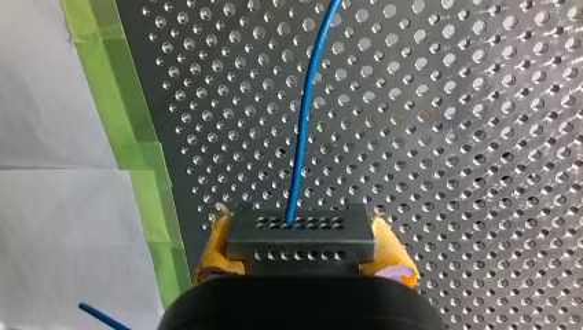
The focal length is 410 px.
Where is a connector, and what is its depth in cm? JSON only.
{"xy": [300, 230], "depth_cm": 11.8}
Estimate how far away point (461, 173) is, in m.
0.338
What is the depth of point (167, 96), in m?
0.362
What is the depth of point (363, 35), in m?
0.310
